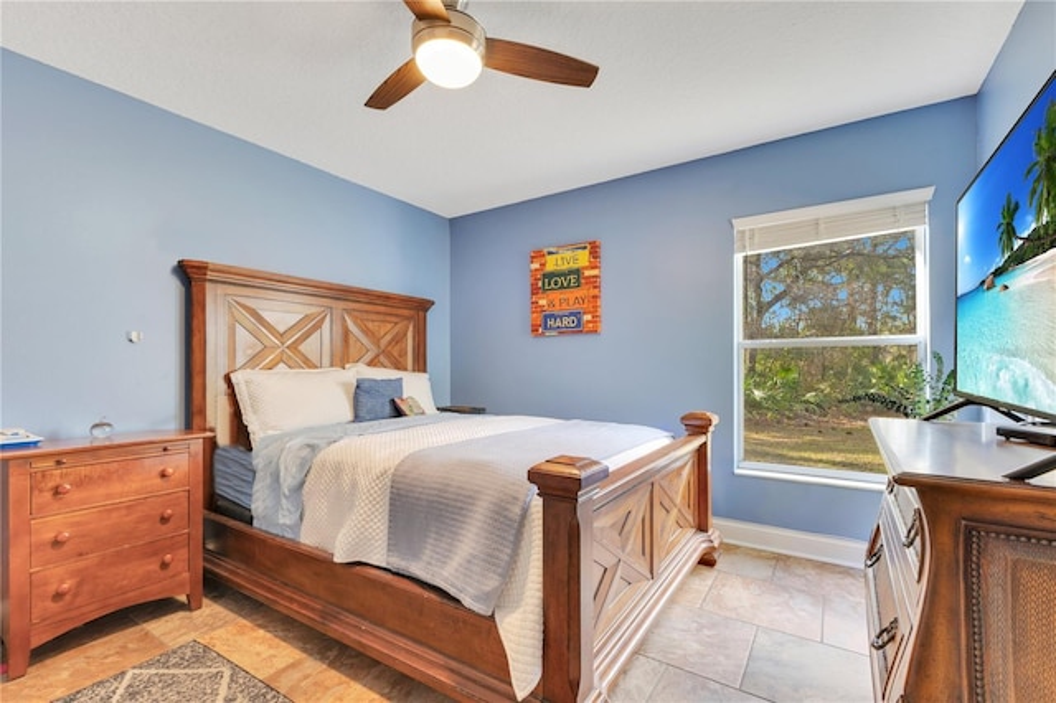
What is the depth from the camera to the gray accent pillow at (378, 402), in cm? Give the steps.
Opposite edges: (353, 396), (402, 396)
Real span parallel to the image plane ≈ 33.1 cm
Span in the image = 402 − 353 = 49 px
Focal length ≈ 460 px
Depth = focal length × real span ÷ span in the image = 460 × 33.1 ÷ 49 = 310.7 cm
